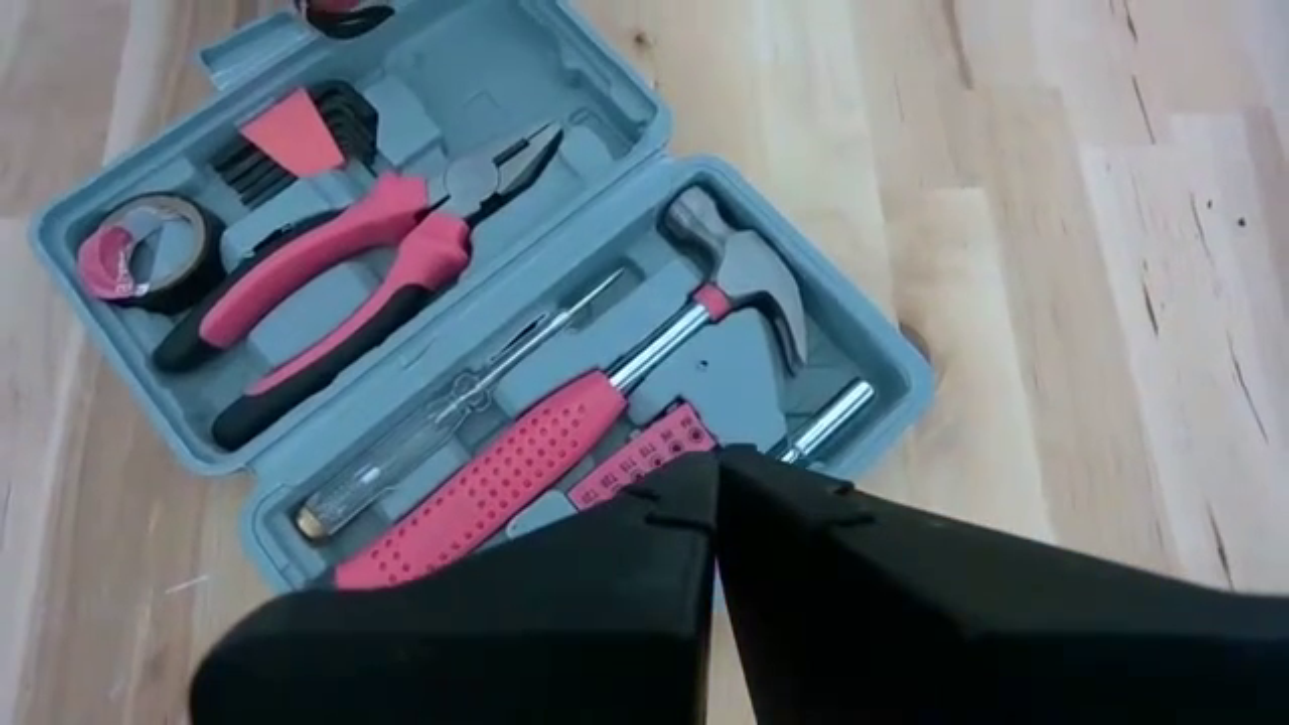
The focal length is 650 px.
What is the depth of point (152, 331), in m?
0.22
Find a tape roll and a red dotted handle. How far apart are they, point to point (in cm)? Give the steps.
Tape roll: at (172, 291), depth: about 22.3 cm
Red dotted handle: at (552, 436), depth: about 21.2 cm
Gap in the image plane: about 14.2 cm
Depth gap = 22.3 - 21.2 = 1.1 cm
Straight-line distance = sqrt(gap in the image plane^2 + depth gap^2) = sqrt(14.2^2 + 1.1^2) = 14.2 cm
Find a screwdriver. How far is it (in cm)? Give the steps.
Position in the image: (373, 472)
Edges: (301, 529), (621, 275)
Apparent size = sqrt((621 - 301)^2 + (529 - 275)^2) = 409 px
Real size: about 13.4 cm
Depth = focal length * real size / apparent size = 650 * 13.4 / 409 = 21.3 cm
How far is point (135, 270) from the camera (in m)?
0.23
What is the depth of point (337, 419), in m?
0.21
